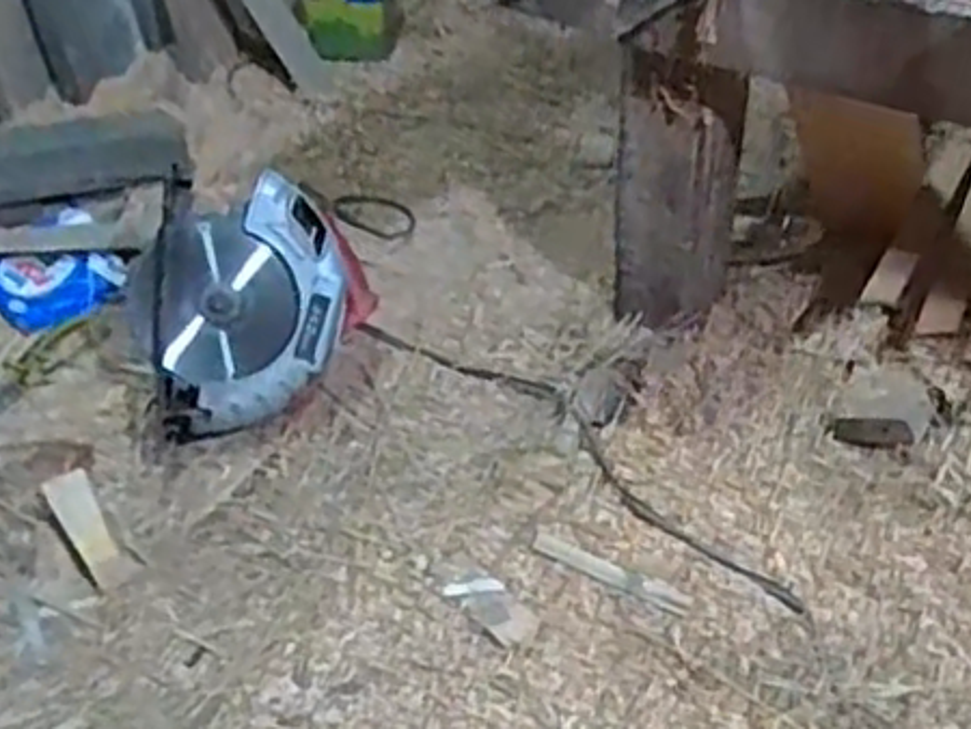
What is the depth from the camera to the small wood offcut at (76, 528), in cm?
113.3
